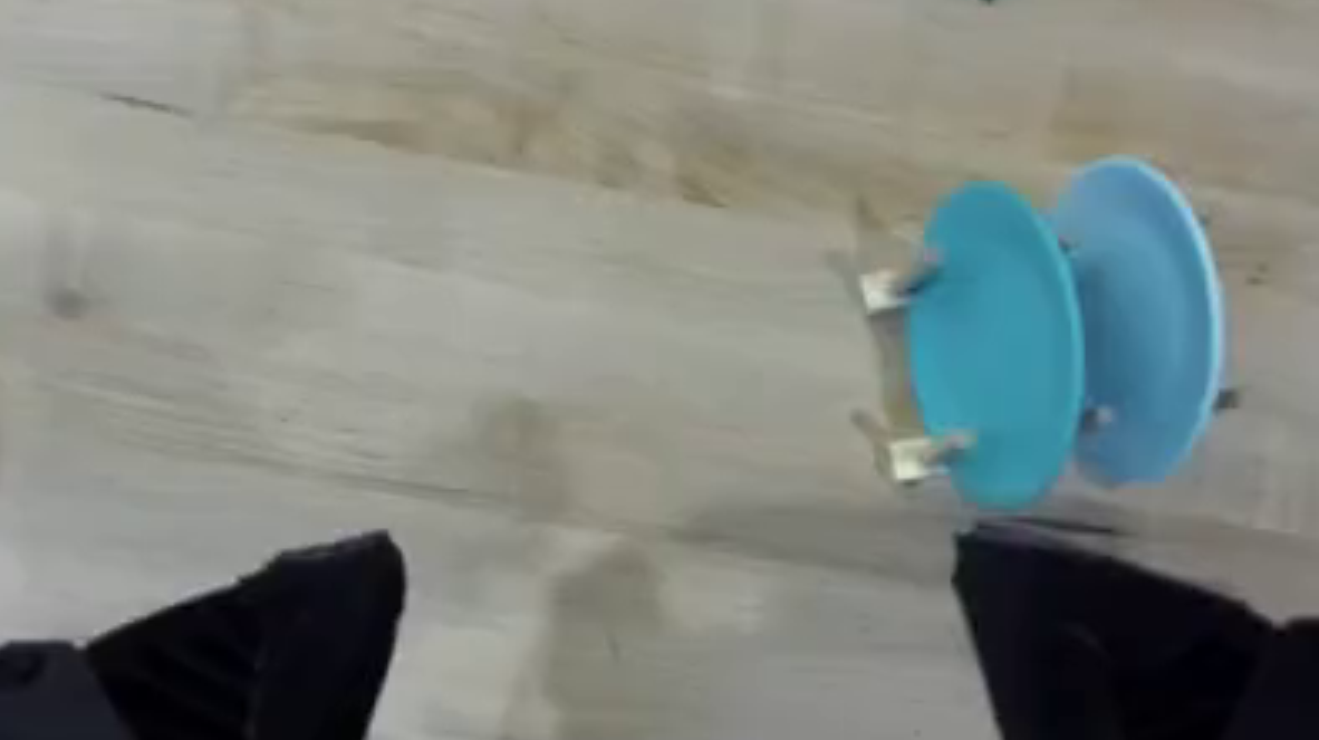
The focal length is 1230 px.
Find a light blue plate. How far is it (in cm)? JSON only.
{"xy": [995, 319], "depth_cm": 42.7}
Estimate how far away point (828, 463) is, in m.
0.490
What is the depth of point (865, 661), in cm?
48.6
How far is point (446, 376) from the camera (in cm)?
48.4
